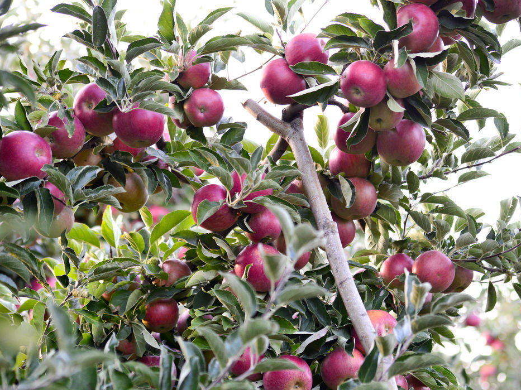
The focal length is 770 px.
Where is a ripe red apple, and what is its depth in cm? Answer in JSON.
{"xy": [22, 155], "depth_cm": 101.6}
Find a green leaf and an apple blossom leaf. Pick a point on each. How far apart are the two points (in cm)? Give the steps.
Green leaf: at (478, 114), depth ≈ 116.1 cm
Apple blossom leaf: at (414, 362), depth ≈ 85.3 cm
Difference across the image ≈ 34.6 cm
Depth difference = 116.1 - 85.3 = 30.8 cm
Straight-line distance = √(difference across the image² + depth difference²) = √(34.6² + 30.8²) = 46.3 cm
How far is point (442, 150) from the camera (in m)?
1.226
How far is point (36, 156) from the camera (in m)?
1.029
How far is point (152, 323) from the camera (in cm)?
112.8
